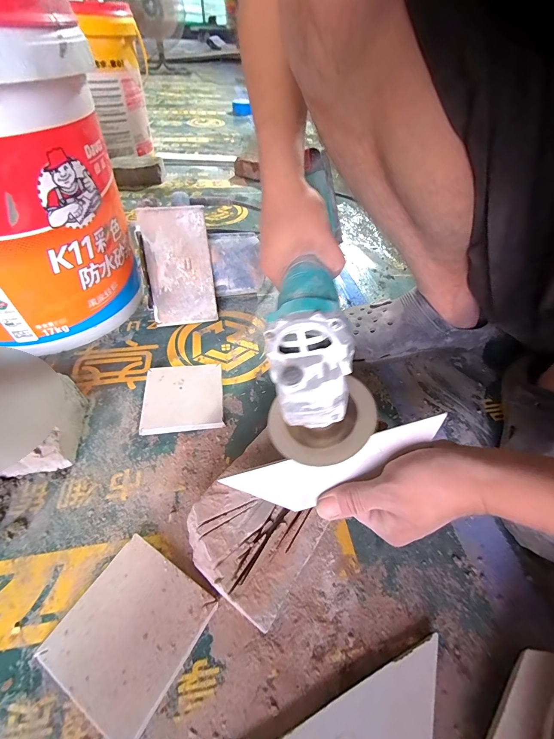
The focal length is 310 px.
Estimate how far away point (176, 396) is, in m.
0.403
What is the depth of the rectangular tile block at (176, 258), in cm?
48.8
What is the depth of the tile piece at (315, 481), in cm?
27.0
